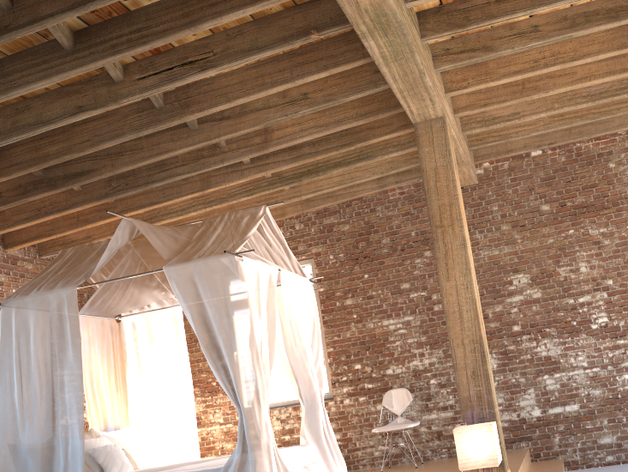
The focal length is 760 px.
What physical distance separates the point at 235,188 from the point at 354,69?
2.62 metres

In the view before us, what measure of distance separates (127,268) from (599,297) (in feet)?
16.9

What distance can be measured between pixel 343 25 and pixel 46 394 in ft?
12.4

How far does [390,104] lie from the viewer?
6989mm

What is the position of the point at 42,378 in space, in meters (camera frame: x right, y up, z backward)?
(-2.23, -1.18, -6.32)

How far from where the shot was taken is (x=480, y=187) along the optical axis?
355 inches

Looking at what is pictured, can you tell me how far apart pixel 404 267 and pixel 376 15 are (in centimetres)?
479

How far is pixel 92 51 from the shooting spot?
17.1 feet

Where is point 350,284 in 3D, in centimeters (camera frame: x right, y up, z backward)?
(46, -60, -932)

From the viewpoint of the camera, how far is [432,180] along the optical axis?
256 inches

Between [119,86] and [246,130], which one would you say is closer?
[119,86]

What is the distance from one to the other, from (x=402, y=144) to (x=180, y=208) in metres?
2.66

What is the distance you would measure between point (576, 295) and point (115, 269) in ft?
16.5

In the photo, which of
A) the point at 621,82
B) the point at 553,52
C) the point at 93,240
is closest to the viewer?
the point at 553,52

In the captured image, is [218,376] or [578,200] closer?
[218,376]

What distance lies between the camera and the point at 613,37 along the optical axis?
645 centimetres

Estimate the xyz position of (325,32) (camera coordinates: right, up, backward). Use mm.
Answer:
(77, 1398, -5355)

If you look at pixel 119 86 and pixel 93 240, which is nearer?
pixel 119 86

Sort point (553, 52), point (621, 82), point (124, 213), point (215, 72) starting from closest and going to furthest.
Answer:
point (215, 72) < point (553, 52) < point (621, 82) < point (124, 213)

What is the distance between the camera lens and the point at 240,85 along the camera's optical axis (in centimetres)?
617

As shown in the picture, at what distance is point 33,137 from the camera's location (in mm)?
6720

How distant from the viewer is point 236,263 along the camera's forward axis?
597 centimetres

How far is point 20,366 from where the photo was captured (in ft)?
20.9
